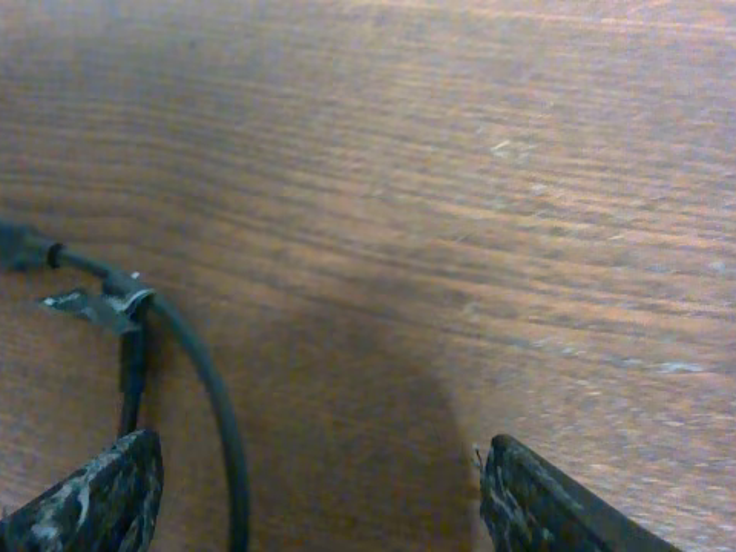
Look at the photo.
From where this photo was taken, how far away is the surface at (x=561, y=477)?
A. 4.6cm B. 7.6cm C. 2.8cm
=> B.
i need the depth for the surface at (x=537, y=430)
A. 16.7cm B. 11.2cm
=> B.
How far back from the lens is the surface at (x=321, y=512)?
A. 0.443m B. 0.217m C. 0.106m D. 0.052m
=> C.
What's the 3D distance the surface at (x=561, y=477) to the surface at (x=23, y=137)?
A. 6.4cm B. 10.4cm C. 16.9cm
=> C.
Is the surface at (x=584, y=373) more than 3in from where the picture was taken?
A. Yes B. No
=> A.
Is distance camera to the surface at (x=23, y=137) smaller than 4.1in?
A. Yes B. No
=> B.
